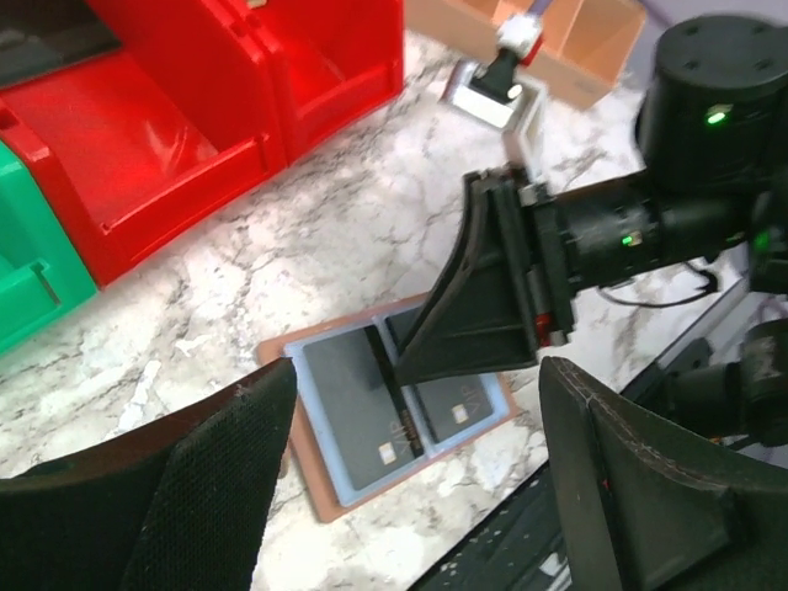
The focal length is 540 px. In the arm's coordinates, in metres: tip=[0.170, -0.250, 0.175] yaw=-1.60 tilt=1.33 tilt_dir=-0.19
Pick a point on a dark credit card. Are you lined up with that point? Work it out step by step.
Dark credit card: pixel (357, 398)
Going straight down, the gripper lands at: (246, 442)
Offset right in the picture ≈ 0.056 m
Offset up in the picture ≈ 0.029 m
Picture right, in the arm's axes = (cos(yaw), sin(yaw)) = (cos(-1.60), sin(-1.60)) = (-0.029, -1.000)
Picture up, in the arm's axes = (-sin(yaw), cos(yaw)) = (1.000, -0.029)
Move = offset right × picture right + offset up × picture up = 0.056 × (-0.029, -1.000) + 0.029 × (1.000, -0.029) = (0.027, -0.057) m
Target = tip + move = (0.170, -0.250) + (0.027, -0.057) = (0.197, -0.307) m
Length of the move = √(0.027² + (-0.057)²) = 0.063 m
Lined up (within 0.02 m)? 0.063 ≥ 0.02, so no
